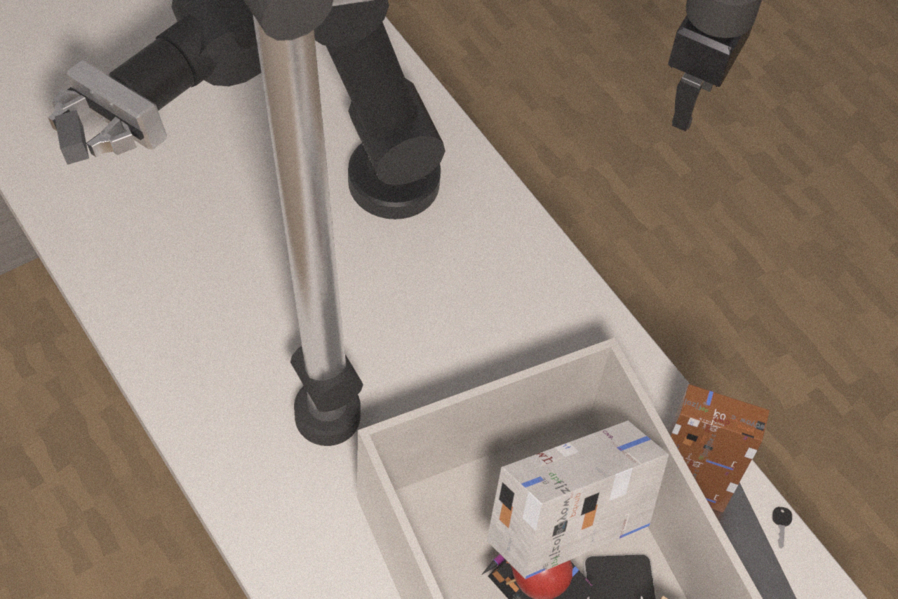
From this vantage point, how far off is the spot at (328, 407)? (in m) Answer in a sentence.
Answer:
The distance between the camera and the spot at (328, 407) comes out to 1.60 metres.
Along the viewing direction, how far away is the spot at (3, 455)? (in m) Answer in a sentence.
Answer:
The image puts the spot at (3, 455) at a depth of 2.42 metres.
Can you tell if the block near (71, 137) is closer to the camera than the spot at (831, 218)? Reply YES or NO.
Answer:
YES
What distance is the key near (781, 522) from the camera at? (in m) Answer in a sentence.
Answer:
The camera sees the key near (781, 522) at a depth of 1.66 metres.
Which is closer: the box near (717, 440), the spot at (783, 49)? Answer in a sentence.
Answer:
Looking at the box near (717, 440) and the spot at (783, 49), what sits nearer the lens is the box near (717, 440).
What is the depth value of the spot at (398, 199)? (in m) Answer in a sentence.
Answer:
The estimated depth of the spot at (398, 199) from the camera is 1.83 metres.
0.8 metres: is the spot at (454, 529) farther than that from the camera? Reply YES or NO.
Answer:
YES
